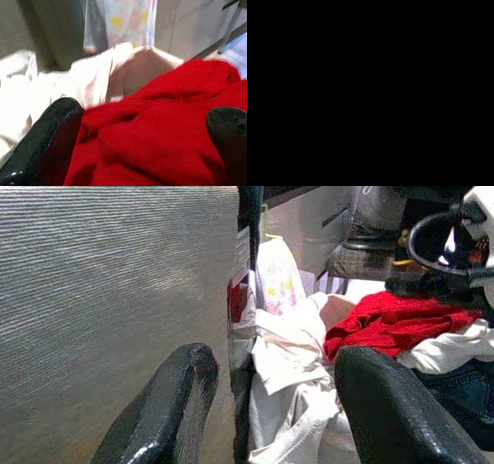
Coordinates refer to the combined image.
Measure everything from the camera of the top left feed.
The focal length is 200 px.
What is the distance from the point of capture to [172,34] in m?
0.72

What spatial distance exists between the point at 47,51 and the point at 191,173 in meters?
0.88

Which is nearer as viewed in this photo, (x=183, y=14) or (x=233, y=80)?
(x=233, y=80)

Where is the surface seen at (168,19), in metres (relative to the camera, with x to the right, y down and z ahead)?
(0.150, -0.242, 0.652)

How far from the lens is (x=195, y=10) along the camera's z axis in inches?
28.07

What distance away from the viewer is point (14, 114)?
22.4cm

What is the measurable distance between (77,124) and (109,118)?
0.08 metres

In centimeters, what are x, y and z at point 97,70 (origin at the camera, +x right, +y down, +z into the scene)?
(-3.8, -3.2, 28.9)

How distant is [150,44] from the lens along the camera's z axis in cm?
46.4

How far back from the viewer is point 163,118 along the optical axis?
15.0 cm

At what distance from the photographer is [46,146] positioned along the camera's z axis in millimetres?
65

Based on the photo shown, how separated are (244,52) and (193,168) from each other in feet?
3.69

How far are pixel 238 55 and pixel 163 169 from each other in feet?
3.58

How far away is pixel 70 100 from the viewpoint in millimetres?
94

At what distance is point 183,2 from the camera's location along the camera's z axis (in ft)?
2.12

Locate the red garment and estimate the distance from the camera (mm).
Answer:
[169,143], 131 mm

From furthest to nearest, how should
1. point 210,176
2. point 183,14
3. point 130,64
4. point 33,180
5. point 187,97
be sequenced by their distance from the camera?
point 183,14
point 130,64
point 187,97
point 210,176
point 33,180
